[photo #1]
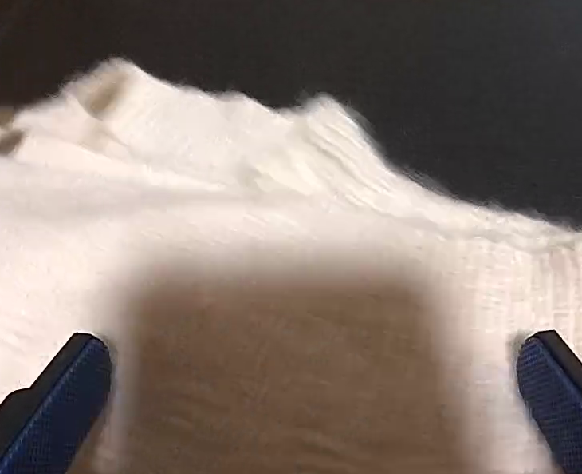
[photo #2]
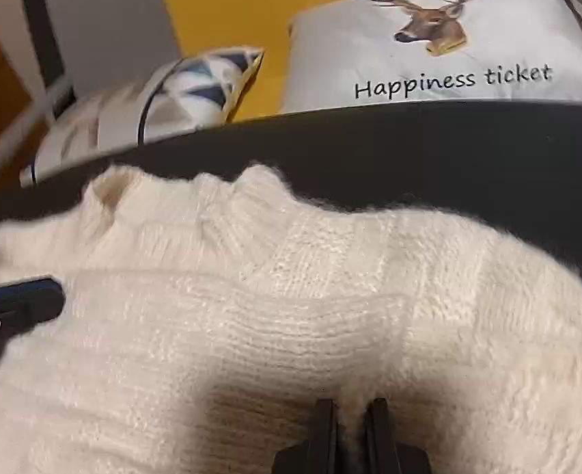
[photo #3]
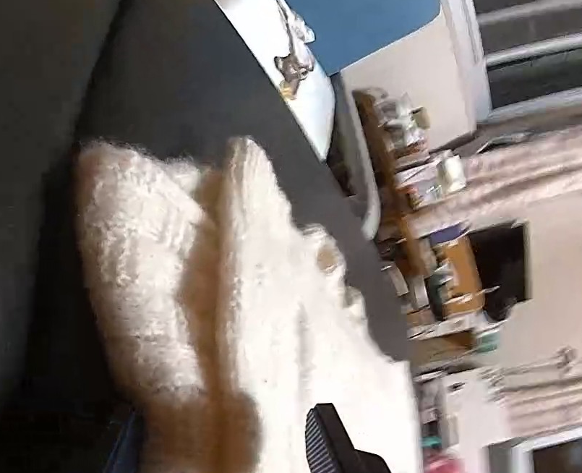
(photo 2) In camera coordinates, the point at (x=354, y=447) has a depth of 10.4 cm.
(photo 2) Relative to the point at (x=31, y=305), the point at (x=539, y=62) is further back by 29.1 cm.
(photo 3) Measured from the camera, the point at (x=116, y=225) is 11.4 cm away.
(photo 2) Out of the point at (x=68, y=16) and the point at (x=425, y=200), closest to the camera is the point at (x=425, y=200).
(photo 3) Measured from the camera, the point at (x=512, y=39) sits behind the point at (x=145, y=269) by 133.5 cm.
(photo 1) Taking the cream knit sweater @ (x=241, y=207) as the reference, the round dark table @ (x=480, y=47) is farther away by 5.4 cm.
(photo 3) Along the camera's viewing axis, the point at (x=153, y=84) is 18.7 cm out.
